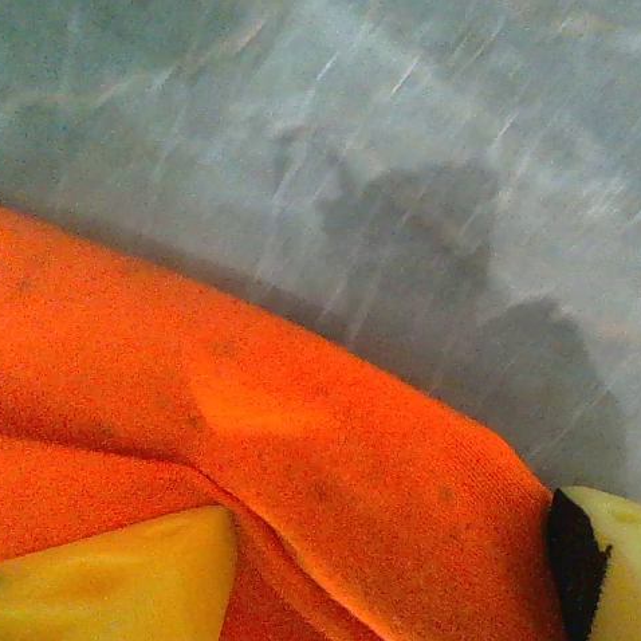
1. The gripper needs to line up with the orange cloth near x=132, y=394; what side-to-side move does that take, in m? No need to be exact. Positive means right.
-0.04
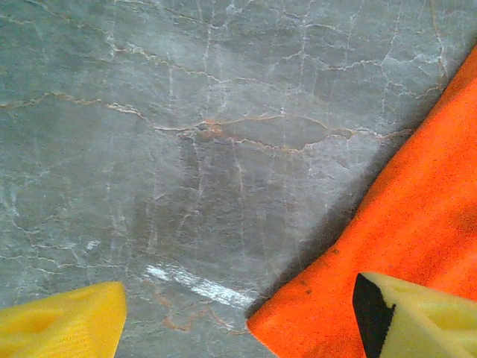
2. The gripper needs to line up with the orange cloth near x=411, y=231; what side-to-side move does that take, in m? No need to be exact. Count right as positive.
+0.09
